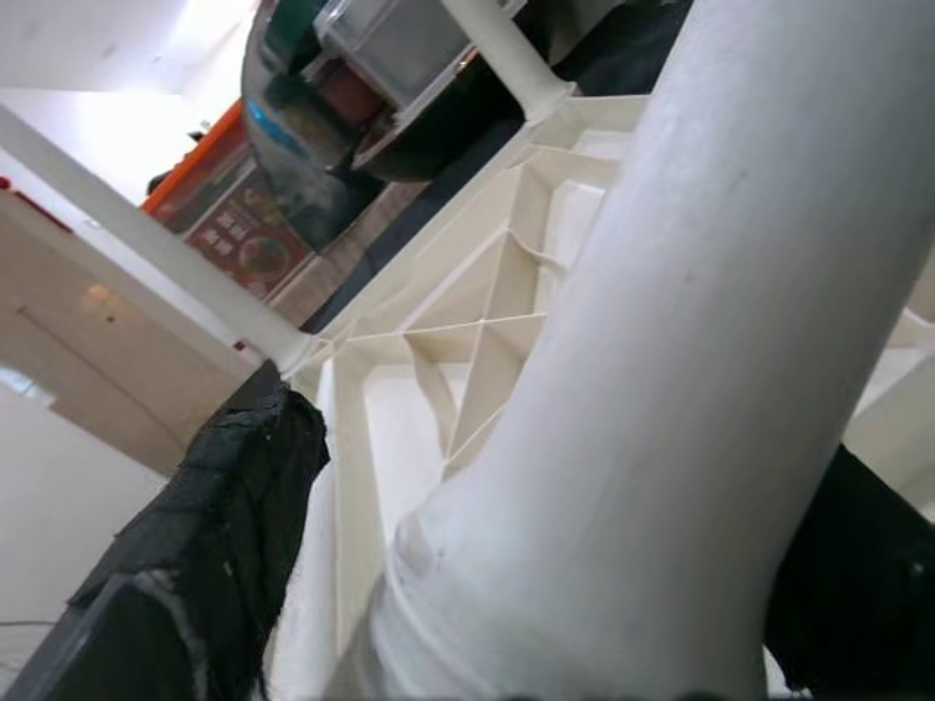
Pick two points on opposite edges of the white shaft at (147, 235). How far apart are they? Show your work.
Real size ≈ 3.0 cm
Opposite edges: (136, 250), (157, 223)
Size in the image = √((157 - 136)² + (250 - 223)²) = 34 px
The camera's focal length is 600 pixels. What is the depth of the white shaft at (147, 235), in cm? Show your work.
Depth = focal length · real size / size in the image = 600 · 3.0 / 34 = 52.9 cm
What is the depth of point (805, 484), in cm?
6.5
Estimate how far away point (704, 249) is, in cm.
6.1
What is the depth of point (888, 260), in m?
0.062
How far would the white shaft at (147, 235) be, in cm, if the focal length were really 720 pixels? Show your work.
Depth = focal length · real size / size in the image = 720 · 3.0 / 34 = 63.5 cm
